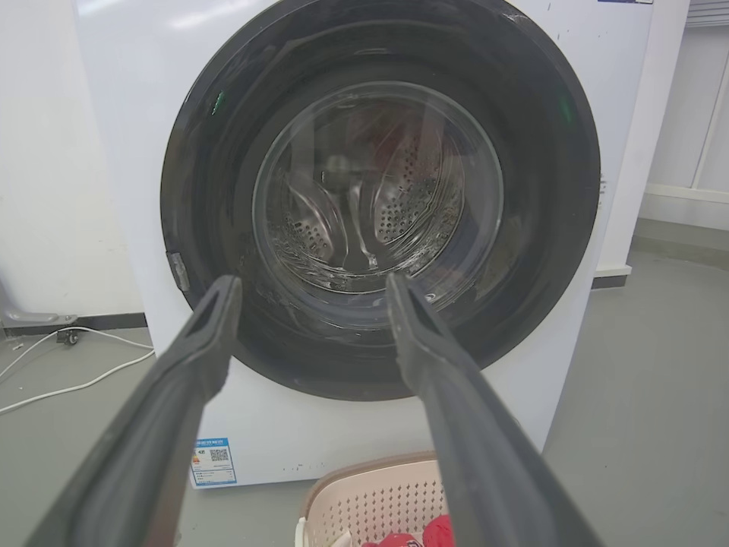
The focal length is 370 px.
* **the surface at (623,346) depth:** 103.9 centimetres
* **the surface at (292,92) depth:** 36.9 centimetres
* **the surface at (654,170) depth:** 163.9 centimetres
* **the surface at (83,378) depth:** 88.6 centimetres
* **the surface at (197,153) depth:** 36.5 centimetres
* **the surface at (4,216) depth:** 88.9 centimetres
